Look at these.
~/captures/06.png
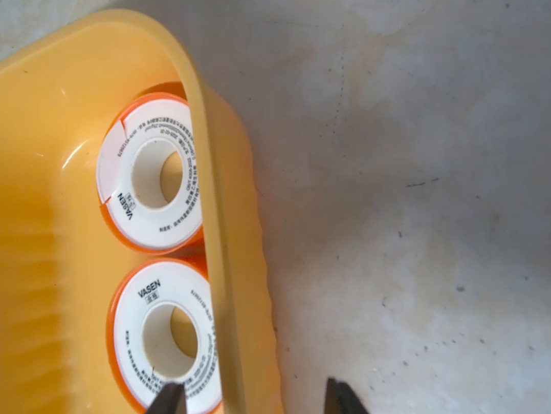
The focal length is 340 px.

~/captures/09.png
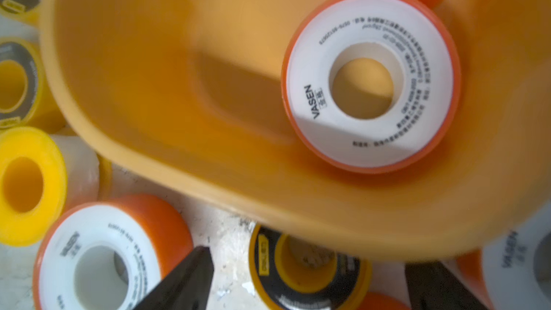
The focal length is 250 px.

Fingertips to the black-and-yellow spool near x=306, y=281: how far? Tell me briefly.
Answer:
3.0 cm, roughly.
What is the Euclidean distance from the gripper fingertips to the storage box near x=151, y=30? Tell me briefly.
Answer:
11.4 cm from the fingertips.
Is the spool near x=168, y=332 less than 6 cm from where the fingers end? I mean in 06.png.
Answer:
No.
